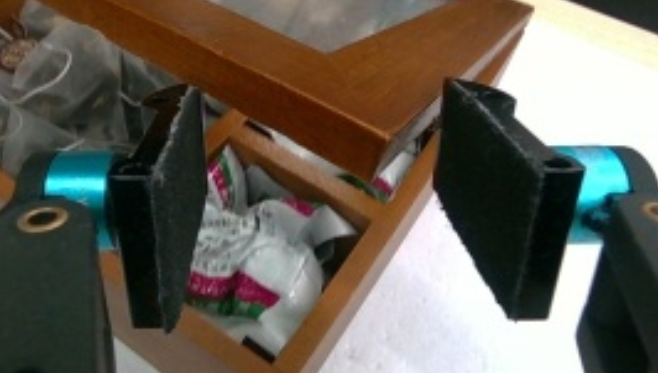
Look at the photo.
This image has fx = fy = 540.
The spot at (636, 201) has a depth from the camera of 0.078 m.
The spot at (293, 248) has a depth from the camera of 0.160 m.
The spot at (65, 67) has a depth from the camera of 0.183 m.
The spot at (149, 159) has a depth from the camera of 0.080 m.
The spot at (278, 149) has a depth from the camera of 0.177 m.
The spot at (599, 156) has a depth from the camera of 0.088 m.
